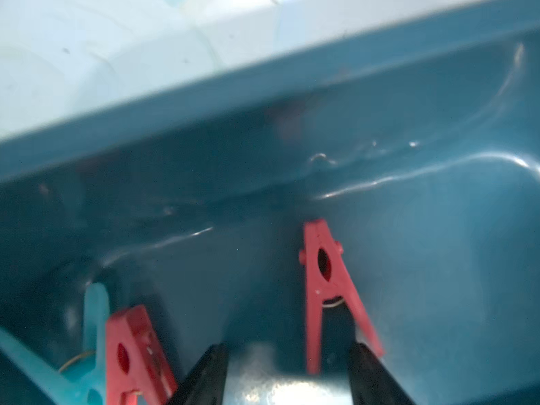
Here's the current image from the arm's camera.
**Relative to the red clothespin @ (138, 374), is the gripper on the right or the left in this photo?**
right

**In the camera image, which side of the teal clothespin @ (76, 389) is the hand on: right or left?**
right

